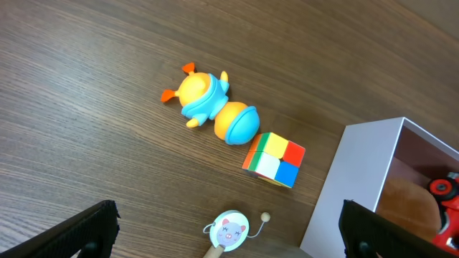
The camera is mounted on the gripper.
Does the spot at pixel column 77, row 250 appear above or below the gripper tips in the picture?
below

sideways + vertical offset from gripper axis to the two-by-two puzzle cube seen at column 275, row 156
5.1 centimetres right and 7.2 centimetres down

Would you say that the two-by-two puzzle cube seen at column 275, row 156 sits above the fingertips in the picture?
yes

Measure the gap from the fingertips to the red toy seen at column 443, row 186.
~38.7 centimetres

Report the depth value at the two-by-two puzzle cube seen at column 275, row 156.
~26.5 centimetres

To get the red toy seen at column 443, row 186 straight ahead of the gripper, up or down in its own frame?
down

